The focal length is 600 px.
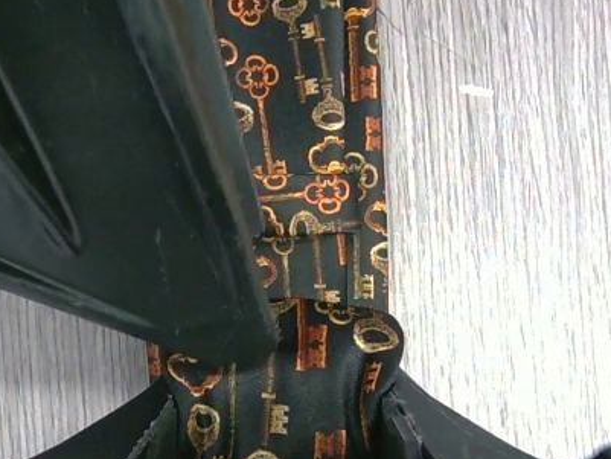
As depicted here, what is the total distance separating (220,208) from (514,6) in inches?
4.76

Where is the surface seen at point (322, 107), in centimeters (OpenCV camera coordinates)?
(0.4, -2.8, 14.3)

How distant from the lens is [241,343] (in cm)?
9.5

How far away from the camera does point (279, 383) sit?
107mm

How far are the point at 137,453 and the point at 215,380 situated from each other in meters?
0.029

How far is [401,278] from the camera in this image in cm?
15.4

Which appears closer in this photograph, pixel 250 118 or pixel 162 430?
pixel 162 430

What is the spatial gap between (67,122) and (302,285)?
0.071 meters

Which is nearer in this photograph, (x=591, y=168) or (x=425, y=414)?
(x=425, y=414)

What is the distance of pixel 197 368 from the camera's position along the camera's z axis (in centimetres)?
10.9

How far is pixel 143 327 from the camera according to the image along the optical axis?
89 millimetres

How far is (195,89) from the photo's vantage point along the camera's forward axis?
6.4cm

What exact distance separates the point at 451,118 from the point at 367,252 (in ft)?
0.153

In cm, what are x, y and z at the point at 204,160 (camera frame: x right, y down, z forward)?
(-1.2, -0.8, 7.2)

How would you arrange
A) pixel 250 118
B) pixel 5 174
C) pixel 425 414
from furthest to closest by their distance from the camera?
1. pixel 250 118
2. pixel 425 414
3. pixel 5 174

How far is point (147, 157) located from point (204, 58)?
15mm

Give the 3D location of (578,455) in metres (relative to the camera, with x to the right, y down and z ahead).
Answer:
(0.070, 0.058, 0.149)

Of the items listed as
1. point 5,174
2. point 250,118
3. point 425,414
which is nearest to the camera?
point 5,174

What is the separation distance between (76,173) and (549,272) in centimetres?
12.3

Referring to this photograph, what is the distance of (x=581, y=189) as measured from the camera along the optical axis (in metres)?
0.157

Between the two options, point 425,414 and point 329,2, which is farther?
point 329,2

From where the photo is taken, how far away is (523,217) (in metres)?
0.156

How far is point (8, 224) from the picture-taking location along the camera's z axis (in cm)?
7.8
